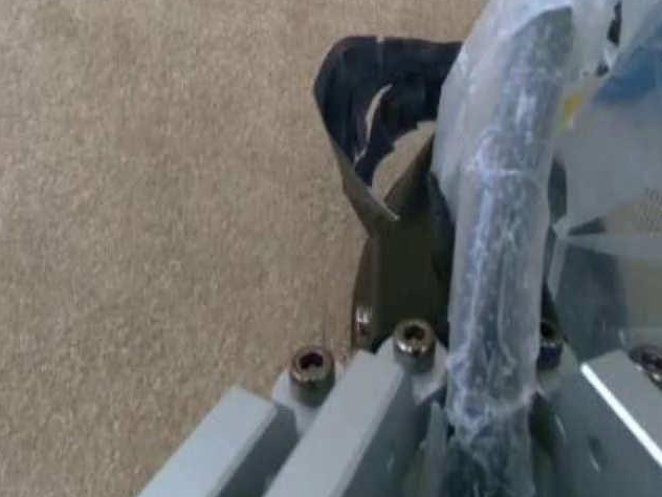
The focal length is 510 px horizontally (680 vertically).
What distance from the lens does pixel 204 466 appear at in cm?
7.6

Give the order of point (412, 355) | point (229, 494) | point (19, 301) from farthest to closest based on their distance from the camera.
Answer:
point (19, 301) → point (412, 355) → point (229, 494)

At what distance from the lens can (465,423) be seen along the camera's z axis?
0.291 ft

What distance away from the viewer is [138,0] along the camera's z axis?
0.421 meters

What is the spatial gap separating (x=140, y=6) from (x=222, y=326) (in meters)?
0.207

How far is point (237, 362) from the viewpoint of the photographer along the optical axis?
36.2 cm

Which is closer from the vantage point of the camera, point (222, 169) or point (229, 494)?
point (229, 494)

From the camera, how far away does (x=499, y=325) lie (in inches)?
3.45

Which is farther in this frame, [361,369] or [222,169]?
[222,169]

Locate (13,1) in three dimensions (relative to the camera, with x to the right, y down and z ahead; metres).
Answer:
(-0.243, -0.144, 0.418)

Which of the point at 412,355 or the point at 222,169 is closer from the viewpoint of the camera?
the point at 412,355

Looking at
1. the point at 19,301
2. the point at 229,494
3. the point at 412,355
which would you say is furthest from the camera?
the point at 19,301

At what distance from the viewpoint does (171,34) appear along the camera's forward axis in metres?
0.415

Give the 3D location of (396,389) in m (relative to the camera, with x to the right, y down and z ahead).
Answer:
(0.011, 0.018, 0.085)

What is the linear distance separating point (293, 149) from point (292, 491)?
13.27 inches

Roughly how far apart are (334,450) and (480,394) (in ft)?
0.095

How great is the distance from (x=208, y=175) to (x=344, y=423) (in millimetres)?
330

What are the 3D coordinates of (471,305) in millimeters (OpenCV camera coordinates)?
(25, 8, 88)

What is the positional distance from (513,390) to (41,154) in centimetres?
39.2

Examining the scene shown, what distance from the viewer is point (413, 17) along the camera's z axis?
426 millimetres

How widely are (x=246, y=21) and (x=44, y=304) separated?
213mm

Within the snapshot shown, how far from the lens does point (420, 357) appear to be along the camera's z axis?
9.7cm

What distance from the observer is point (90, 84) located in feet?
1.323
